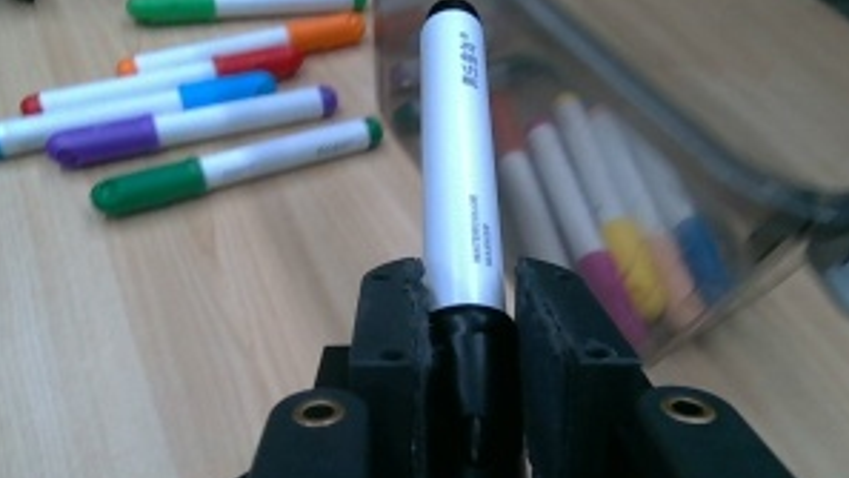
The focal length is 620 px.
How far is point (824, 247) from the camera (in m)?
0.168
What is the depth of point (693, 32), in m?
0.307
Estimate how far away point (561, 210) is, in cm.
22.2
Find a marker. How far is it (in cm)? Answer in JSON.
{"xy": [95, 144], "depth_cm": 27.7}
